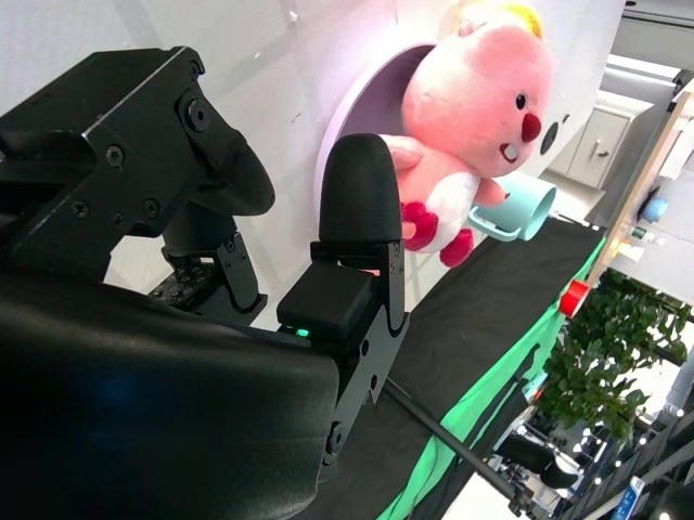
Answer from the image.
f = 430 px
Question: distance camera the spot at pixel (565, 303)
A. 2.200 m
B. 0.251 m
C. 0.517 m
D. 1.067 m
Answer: D

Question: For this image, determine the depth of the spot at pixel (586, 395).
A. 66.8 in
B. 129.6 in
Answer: B

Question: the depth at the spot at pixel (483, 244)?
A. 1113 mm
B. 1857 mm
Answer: A

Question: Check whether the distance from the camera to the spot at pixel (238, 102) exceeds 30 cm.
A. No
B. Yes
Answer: A

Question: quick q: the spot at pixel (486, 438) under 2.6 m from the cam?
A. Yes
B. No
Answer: A

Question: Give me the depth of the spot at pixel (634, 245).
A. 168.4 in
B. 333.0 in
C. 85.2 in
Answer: C

